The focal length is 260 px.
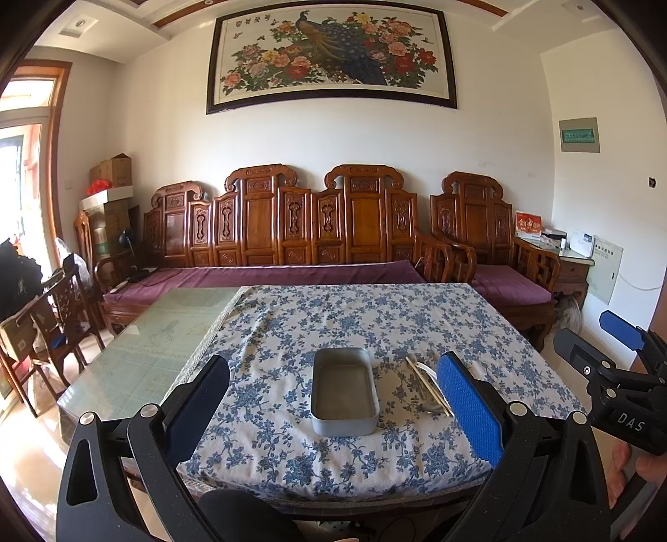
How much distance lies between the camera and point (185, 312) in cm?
83.4

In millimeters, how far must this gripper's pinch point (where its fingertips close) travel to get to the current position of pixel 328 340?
576

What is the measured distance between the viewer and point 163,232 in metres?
1.670

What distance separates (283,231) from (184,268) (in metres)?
0.796

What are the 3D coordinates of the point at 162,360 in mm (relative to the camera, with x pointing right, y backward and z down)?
(-478, -578, 214)

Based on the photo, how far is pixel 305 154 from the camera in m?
1.564

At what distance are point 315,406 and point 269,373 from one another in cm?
15.1

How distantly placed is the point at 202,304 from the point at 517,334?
1122mm

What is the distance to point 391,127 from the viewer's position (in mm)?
1474

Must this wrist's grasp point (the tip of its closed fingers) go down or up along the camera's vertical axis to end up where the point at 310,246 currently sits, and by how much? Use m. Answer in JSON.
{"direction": "up", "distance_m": 0.277}

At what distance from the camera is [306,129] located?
1.497 meters

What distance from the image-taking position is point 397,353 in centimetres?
63.5

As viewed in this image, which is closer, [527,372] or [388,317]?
[527,372]

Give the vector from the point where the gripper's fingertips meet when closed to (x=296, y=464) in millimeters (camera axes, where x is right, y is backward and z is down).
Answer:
(-62, -219, 267)

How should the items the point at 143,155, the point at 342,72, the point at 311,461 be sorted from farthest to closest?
the point at 143,155 > the point at 342,72 > the point at 311,461

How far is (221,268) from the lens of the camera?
1.626m

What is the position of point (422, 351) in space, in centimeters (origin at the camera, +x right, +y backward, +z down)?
(23.5, -63.3, 17.9)

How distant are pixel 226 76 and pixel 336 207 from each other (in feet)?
4.406

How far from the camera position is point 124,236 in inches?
54.67

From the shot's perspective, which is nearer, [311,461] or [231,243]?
[311,461]

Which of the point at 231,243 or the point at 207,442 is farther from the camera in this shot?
the point at 231,243

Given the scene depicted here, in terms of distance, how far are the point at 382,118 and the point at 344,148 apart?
13.76 inches

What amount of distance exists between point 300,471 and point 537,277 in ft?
5.659

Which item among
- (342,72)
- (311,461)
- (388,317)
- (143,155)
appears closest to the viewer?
(311,461)

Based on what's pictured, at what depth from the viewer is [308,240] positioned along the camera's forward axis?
5.430ft

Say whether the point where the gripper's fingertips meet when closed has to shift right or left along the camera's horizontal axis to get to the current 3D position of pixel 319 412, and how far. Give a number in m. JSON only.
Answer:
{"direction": "left", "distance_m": 0.027}

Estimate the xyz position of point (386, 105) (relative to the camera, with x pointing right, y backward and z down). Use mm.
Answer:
(363, -1414, -1212)
